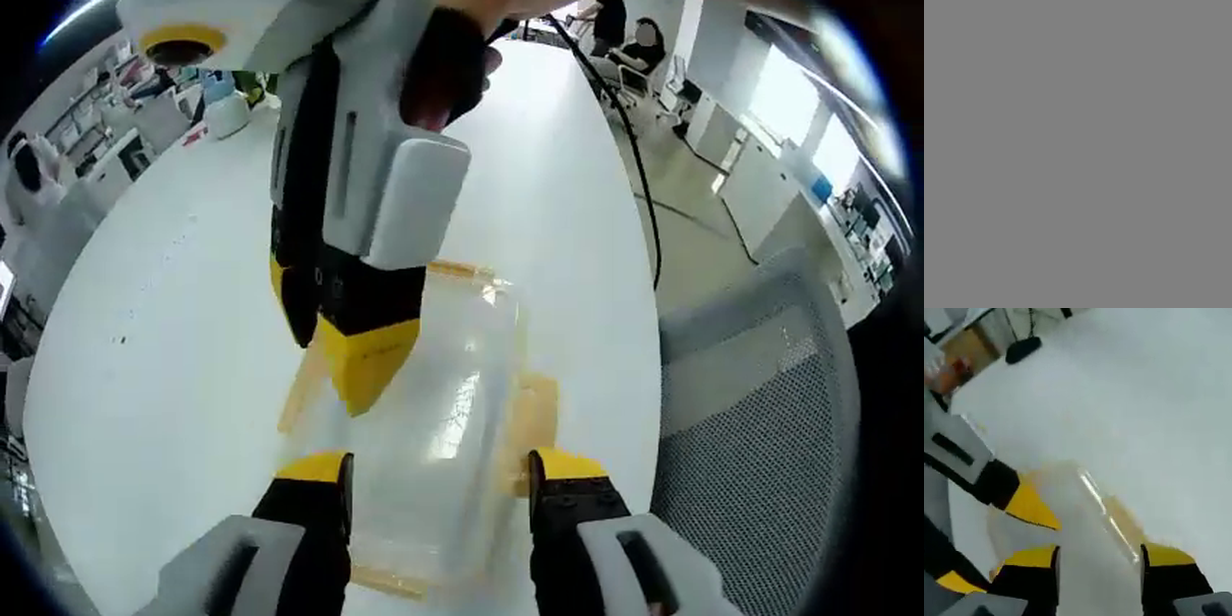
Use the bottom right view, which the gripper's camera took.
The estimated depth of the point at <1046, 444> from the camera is 303 mm.
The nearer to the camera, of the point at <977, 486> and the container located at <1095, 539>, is the point at <977, 486>.
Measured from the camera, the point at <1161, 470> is 227 mm away.
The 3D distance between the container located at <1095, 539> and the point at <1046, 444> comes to 149 mm.
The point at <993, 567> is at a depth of 243 mm.
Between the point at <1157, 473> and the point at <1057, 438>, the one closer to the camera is the point at <1157, 473>.
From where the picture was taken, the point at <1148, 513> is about 210 mm away.
